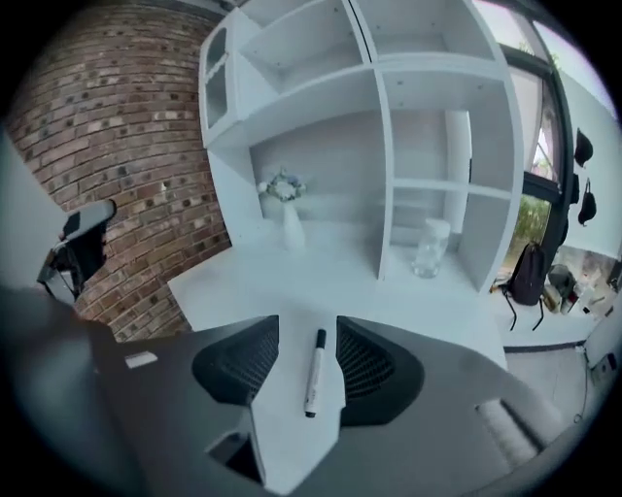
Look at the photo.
Farther one, the marker at (314, 374) or the point at (203, 337)?
Answer: The marker at (314, 374)
The marker at (314, 374) from the point at (356, 336), distance? No need to be exact. Don't use digits.
Answer: Eighteen centimetres
depth of the point at (212, 234)
No need to be exact. Don't use digits.
Answer: Seventy-four centimetres
What's the as-the-crow-flies distance from the point at (300, 272) to the point at (379, 115)? No need to be exact. Don't use digits.
Answer: Sixty-two centimetres
